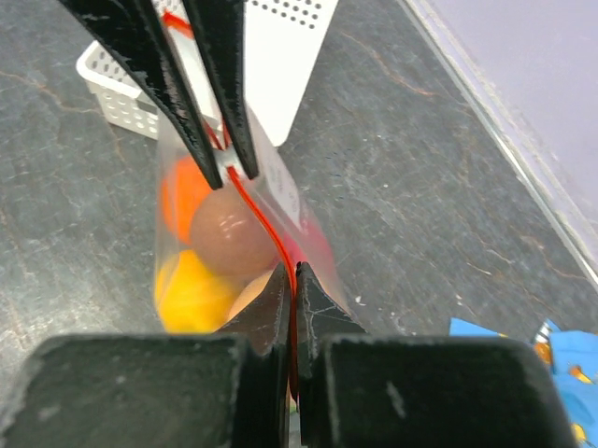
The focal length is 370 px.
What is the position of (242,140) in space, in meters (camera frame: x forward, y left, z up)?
(0.131, 0.020, 0.030)

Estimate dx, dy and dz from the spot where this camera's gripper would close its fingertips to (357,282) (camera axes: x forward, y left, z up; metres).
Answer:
(0.257, -0.067, -0.047)

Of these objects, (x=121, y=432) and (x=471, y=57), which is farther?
(x=471, y=57)

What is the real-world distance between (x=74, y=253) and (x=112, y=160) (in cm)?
11.0

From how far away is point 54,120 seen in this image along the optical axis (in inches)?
15.68

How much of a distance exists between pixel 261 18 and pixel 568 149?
486 mm

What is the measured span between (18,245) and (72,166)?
0.313ft

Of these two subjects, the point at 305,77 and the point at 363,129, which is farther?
the point at 363,129

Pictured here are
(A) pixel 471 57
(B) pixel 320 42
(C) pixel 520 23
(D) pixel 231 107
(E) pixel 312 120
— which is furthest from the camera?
(A) pixel 471 57

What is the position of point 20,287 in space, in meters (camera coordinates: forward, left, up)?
(0.324, 0.250, -0.056)

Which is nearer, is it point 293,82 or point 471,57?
point 293,82

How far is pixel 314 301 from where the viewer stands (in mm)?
101

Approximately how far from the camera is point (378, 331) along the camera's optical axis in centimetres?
38.8

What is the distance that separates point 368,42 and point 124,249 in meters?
0.485

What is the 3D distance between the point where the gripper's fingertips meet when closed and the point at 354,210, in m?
0.305

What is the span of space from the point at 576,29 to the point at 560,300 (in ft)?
1.155

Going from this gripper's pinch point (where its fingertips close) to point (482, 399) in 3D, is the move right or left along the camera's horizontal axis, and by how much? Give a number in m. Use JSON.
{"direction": "right", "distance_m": 0.017}

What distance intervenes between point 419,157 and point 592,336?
1.004 feet

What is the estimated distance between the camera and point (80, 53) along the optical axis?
1.454 ft

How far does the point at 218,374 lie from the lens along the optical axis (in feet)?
0.105

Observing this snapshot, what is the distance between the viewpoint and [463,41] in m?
0.617

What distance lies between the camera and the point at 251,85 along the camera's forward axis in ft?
1.588

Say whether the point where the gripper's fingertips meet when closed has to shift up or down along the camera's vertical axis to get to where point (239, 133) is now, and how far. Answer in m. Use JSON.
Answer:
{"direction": "up", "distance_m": 0.049}

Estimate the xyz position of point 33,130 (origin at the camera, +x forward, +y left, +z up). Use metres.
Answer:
(0.388, 0.286, 0.102)

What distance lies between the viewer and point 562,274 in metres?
0.484

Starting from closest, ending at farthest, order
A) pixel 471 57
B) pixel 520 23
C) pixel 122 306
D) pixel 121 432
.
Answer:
pixel 121 432
pixel 122 306
pixel 520 23
pixel 471 57

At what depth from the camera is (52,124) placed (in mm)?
396
